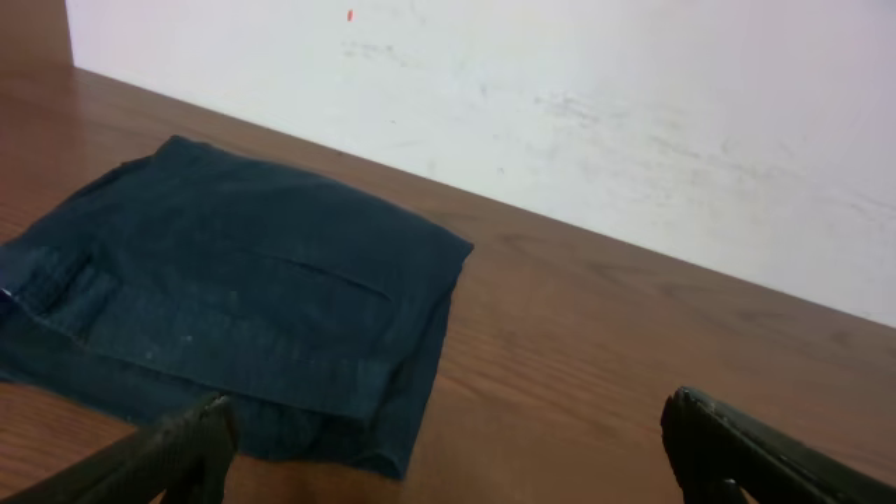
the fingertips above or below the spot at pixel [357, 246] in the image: below
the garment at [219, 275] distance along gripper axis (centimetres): 17.4
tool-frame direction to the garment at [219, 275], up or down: down
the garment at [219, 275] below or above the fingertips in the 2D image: above
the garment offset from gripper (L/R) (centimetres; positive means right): -14.3
